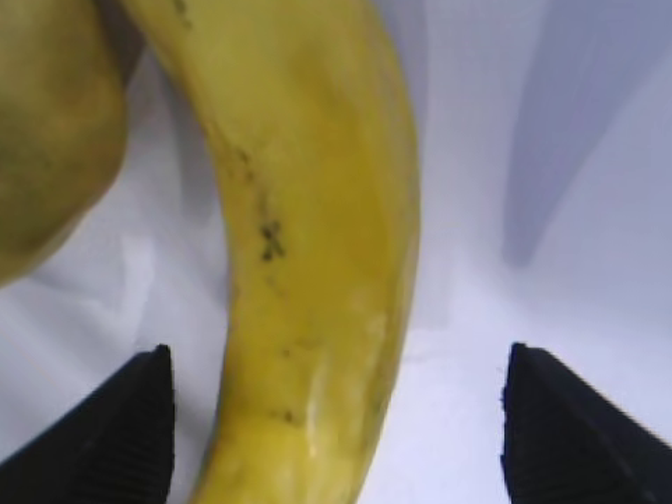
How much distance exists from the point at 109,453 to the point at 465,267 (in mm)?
84

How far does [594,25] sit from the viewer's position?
5.06 inches

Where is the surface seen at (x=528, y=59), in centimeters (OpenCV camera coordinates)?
(3.7, -3.7, 13.2)

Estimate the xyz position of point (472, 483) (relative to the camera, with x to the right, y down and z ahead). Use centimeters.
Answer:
(3.3, 5.6, 16.7)

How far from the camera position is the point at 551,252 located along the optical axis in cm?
14.5

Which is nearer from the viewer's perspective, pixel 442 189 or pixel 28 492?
pixel 28 492

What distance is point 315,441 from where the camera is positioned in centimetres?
12.6

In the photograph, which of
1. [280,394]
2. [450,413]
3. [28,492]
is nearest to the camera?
[28,492]

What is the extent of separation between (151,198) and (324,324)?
54mm

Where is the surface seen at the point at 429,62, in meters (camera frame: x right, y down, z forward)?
(0.018, -0.037, 0.134)

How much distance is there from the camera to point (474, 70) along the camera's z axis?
13.3cm

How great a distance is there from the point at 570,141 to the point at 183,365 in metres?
0.100

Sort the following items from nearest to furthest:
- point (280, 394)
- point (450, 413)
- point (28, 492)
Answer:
point (28, 492)
point (280, 394)
point (450, 413)

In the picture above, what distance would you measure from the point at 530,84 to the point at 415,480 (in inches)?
3.83

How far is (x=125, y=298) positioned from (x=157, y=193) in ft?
0.090

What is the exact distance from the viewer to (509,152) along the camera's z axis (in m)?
0.138

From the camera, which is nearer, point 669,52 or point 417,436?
point 669,52

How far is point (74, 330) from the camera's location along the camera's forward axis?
16.3 cm

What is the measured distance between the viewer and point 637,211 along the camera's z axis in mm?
140

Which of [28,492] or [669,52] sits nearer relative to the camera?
[28,492]

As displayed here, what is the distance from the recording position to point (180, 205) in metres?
0.149

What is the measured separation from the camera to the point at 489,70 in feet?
0.437

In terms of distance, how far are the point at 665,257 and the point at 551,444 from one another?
64mm
